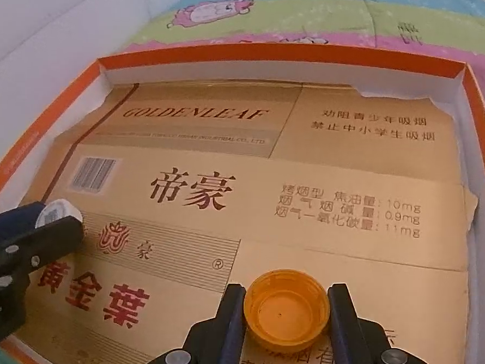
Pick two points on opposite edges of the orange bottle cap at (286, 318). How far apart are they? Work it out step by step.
Physical size ≈ 3.1 cm
Endpoints: (286, 268), (286, 355)
Apparent size = 355 − 268 = 87 px
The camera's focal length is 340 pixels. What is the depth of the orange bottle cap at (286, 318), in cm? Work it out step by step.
Distance from the camera = focal length × physical size / apparent size = 340 × 3.1 / 87 = 12.1 cm
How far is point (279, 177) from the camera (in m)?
0.17
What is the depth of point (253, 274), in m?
0.14
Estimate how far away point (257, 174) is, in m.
0.17
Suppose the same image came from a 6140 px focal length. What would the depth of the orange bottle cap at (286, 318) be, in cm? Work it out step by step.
Distance from the camera = focal length × physical size / apparent size = 6140 × 3.1 / 87 = 218.8 cm
